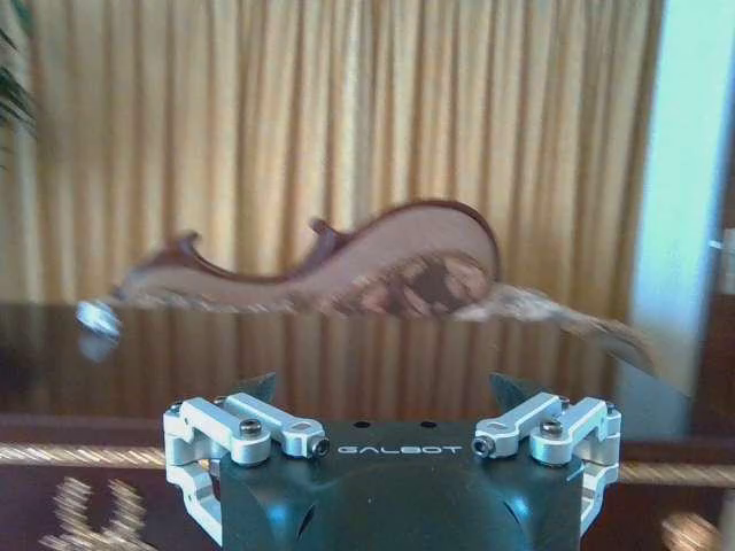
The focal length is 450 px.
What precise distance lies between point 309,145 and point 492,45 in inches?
44.70

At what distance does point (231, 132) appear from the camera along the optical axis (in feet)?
7.83

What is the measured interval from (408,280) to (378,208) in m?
0.88

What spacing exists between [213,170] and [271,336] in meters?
2.04

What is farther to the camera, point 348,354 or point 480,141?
point 480,141

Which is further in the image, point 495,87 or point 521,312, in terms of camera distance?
point 495,87

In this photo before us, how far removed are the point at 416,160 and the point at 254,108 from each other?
3.045 feet

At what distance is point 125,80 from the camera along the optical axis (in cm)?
237.1

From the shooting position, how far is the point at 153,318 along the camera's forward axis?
0.72 m

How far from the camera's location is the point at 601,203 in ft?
8.49

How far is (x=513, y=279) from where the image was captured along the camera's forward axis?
259.8 centimetres

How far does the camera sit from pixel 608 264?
2.61 m

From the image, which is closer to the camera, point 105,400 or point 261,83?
point 105,400

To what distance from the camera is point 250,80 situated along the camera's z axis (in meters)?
2.40

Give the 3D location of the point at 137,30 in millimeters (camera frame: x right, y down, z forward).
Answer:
(-1182, -1302, 2340)

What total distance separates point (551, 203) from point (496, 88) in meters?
0.71

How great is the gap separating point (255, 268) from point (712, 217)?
6.985ft

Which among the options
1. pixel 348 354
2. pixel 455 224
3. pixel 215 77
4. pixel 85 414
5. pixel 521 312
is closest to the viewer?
pixel 85 414

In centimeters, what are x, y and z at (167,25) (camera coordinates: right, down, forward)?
(-102.8, -133.0, 234.6)

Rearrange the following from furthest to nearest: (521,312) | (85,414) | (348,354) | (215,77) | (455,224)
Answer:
(215,77), (455,224), (521,312), (348,354), (85,414)

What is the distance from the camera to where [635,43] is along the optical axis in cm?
245.6

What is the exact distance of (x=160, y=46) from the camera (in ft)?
7.74

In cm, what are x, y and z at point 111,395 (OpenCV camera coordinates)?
(-24.8, 11.6, 44.1)
